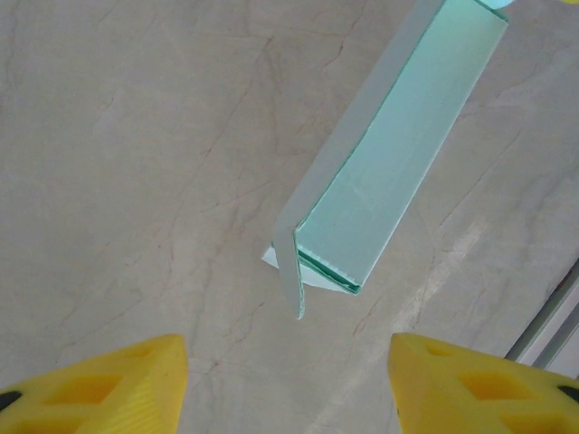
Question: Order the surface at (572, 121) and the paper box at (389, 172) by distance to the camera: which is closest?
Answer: The paper box at (389, 172).

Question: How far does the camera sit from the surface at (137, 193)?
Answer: 25.0 cm.

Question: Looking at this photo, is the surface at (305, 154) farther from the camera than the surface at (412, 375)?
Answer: Yes.

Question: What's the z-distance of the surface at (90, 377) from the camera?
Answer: 7.0 cm.

